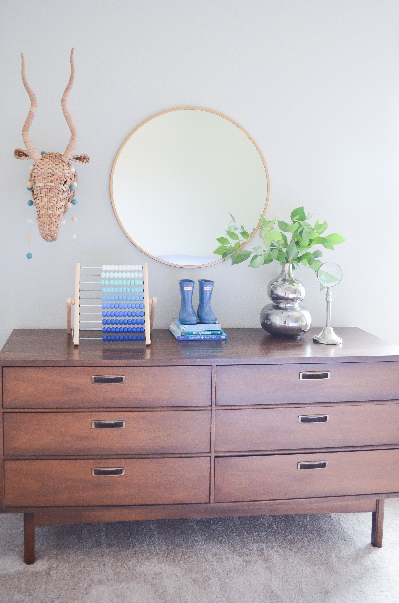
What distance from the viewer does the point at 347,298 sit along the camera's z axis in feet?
7.57

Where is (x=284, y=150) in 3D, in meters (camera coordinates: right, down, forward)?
(0.41, -0.74, 2.17)

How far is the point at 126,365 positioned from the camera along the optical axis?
5.34 feet

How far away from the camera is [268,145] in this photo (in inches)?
84.7

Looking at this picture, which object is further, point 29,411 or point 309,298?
point 309,298

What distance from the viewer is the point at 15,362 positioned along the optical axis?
1.58 meters

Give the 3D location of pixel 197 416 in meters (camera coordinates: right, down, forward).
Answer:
(-0.01, 0.44, 1.69)

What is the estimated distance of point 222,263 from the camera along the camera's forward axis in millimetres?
2189

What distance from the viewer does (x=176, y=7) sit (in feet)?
6.60

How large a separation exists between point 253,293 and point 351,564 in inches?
48.2

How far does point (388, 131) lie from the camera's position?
87.7 inches

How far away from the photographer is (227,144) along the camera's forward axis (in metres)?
2.11

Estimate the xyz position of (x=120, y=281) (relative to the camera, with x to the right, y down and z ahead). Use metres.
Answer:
(-0.33, -0.08, 1.86)

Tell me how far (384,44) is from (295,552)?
2.36 meters

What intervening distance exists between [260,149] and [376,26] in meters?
0.82

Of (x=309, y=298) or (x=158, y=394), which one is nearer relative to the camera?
(x=158, y=394)

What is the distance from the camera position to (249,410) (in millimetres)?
1712

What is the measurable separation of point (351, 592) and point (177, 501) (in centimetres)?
70

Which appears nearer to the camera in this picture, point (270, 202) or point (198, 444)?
point (198, 444)

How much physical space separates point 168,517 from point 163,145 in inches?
62.8

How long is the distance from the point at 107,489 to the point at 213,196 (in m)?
1.35
